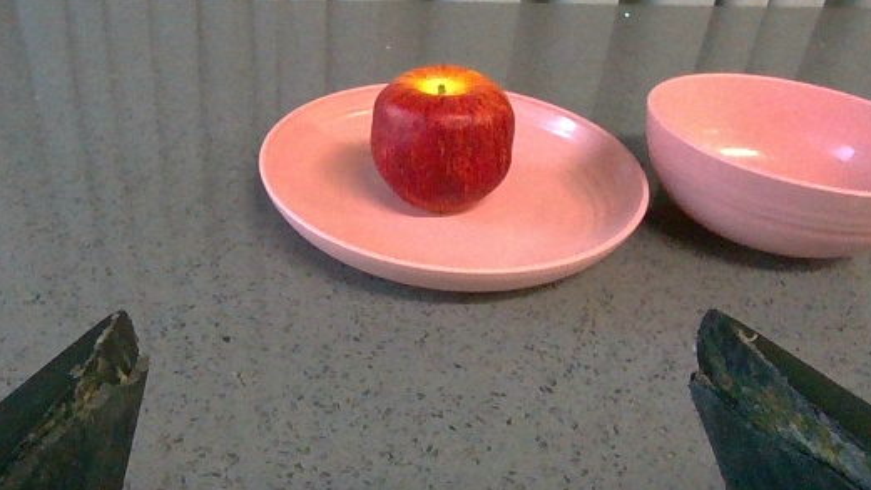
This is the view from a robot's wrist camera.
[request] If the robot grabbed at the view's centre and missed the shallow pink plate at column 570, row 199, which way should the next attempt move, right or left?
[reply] right
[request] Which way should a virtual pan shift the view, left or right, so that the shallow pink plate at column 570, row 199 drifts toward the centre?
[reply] right
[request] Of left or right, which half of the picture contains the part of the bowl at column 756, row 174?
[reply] right
